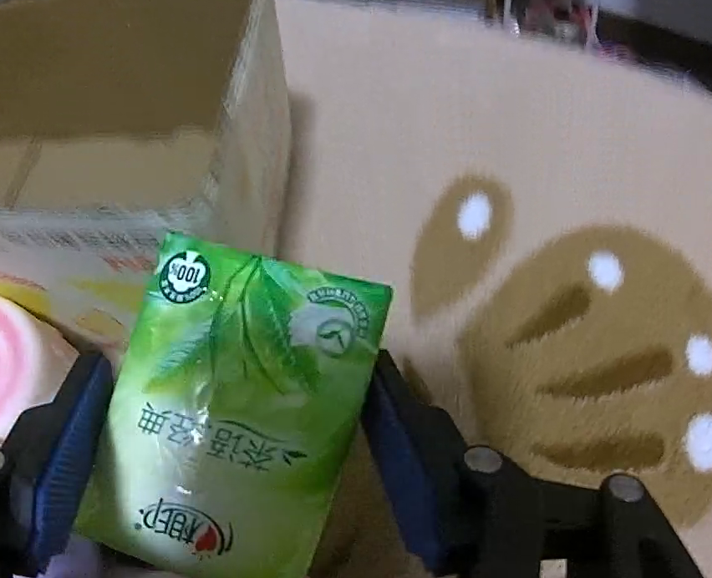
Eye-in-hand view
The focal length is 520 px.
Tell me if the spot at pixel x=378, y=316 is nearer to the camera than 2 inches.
no

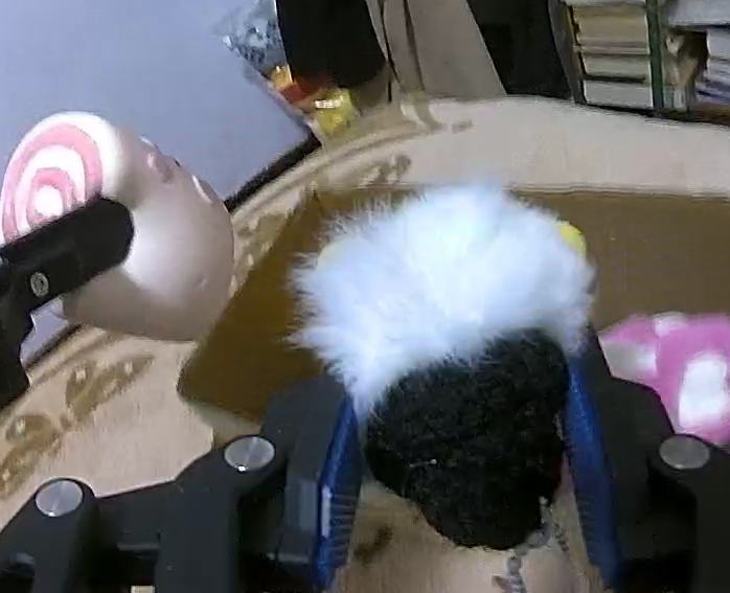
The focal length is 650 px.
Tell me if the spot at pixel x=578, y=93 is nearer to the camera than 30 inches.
no

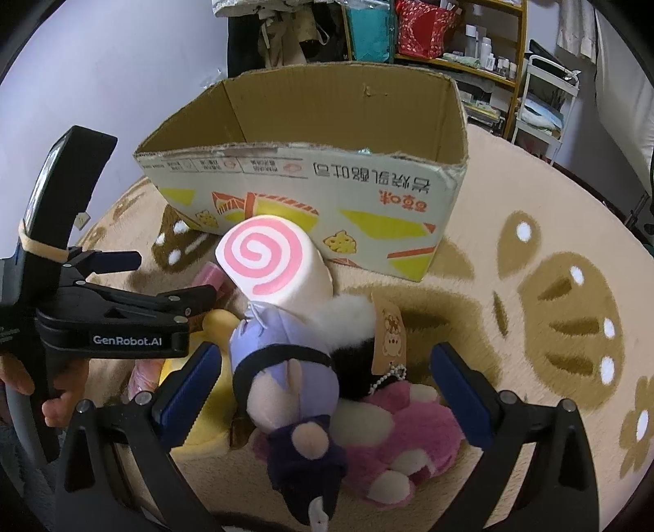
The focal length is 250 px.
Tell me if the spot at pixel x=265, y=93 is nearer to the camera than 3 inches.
no

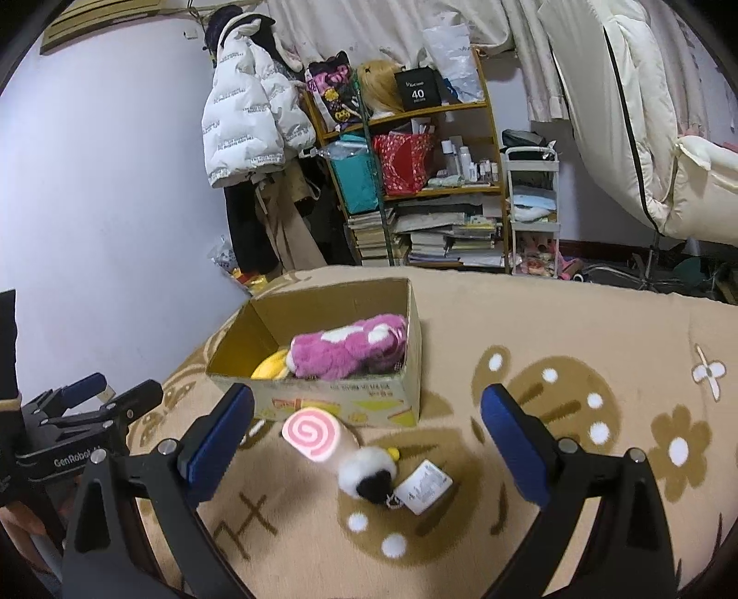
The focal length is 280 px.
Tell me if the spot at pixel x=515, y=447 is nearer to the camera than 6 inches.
yes

